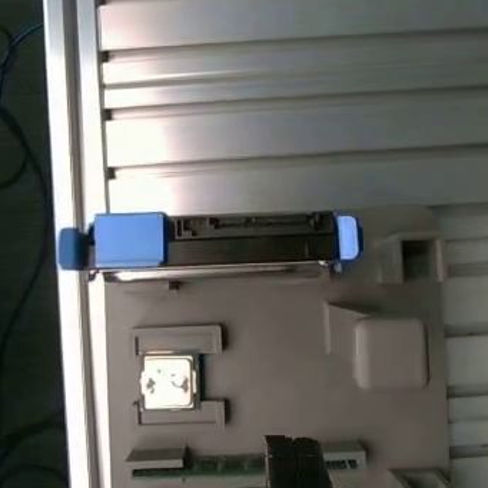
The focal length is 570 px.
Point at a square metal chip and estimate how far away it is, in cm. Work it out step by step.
Position in the image: (168, 375)
Edges: (140, 383), (196, 381)
Size in pixels = sqrt((196 - 140)^2 + (383 - 381)^2) = 56 px
Real size ≈ 3.4 cm
Depth = focal length * real size / size in pixels = 570 * 3.4 / 56 = 34.6 cm
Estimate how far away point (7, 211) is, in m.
1.18
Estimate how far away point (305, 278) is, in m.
0.37
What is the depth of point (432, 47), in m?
0.38
